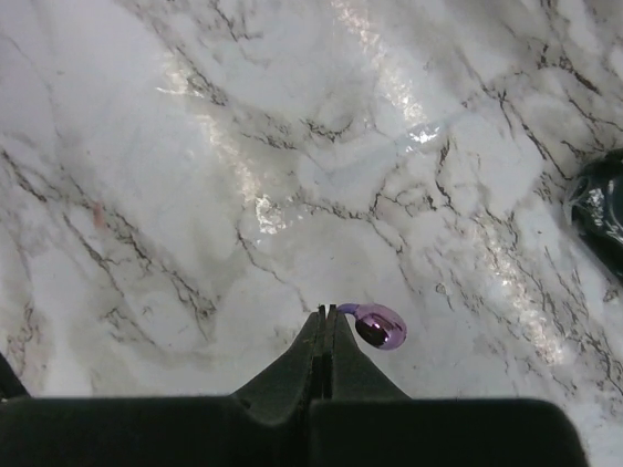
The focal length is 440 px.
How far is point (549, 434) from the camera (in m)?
0.032
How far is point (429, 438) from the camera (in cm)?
3.2
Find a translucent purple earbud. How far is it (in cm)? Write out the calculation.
Pixel: (381, 325)
Endpoints: (358, 304), (398, 345)
Apparent size = √((398 - 358)² + (345 - 304)²) = 57 px
True size ≈ 1.9 cm
Distance from the camera = focal length · true size / apparent size = 440 · 1.9 / 57 = 14.7 cm
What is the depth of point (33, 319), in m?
0.217
